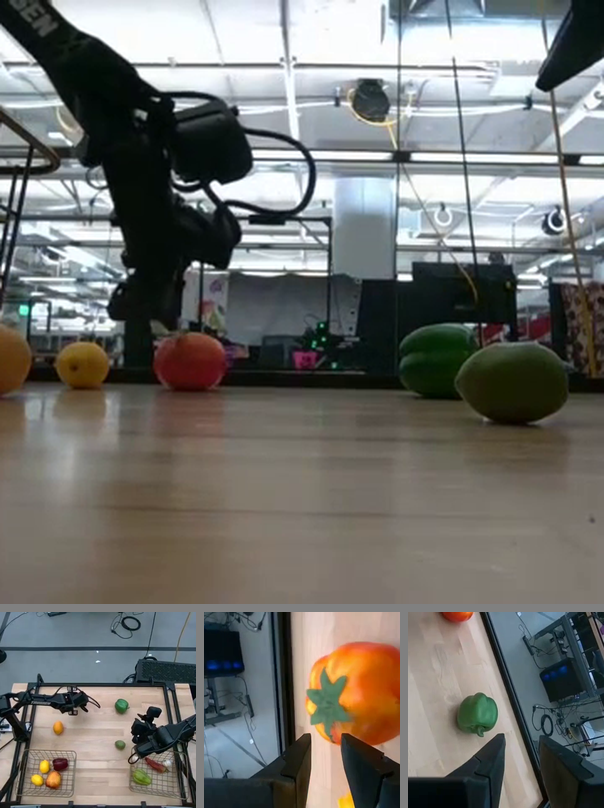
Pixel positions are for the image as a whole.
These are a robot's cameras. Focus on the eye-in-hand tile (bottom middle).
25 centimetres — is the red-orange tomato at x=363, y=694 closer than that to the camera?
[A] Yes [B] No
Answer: A
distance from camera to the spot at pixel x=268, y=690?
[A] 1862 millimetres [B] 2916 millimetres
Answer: A
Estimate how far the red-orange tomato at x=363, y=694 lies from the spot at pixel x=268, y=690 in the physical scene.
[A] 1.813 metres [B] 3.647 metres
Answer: A
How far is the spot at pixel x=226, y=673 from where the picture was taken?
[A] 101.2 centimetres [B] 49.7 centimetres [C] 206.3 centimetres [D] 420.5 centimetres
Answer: C
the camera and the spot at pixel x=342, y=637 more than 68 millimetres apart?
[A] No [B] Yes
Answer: B
